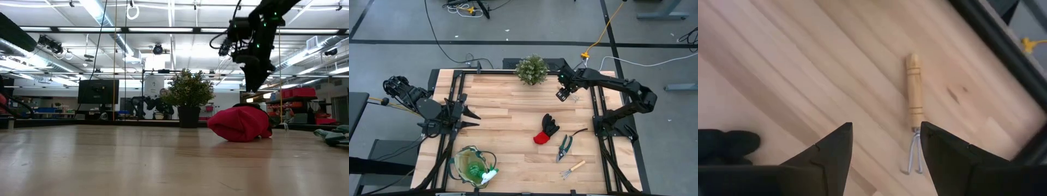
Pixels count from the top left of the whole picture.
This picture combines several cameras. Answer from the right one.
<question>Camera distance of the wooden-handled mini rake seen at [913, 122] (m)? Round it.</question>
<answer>Around 0.22 metres.</answer>
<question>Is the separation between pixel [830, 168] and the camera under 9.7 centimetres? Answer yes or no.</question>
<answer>Yes.</answer>
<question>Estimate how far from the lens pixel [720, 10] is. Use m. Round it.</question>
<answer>Around 0.21 metres.</answer>
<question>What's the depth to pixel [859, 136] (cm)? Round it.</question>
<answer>Around 24 centimetres.</answer>
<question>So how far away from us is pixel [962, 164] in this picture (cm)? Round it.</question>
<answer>Around 7 centimetres.</answer>
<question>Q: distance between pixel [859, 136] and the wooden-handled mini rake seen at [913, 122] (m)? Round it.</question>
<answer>Around 0.07 metres.</answer>
